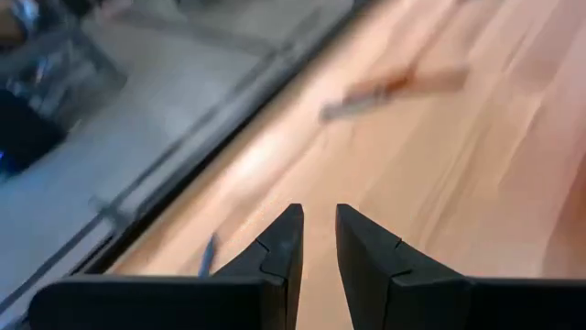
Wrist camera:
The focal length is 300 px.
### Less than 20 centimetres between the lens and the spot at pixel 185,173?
No

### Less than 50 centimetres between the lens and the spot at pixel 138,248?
Yes

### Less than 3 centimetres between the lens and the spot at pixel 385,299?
No

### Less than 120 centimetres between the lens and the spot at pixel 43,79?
No

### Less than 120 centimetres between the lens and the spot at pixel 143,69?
No

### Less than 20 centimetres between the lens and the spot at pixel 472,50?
No

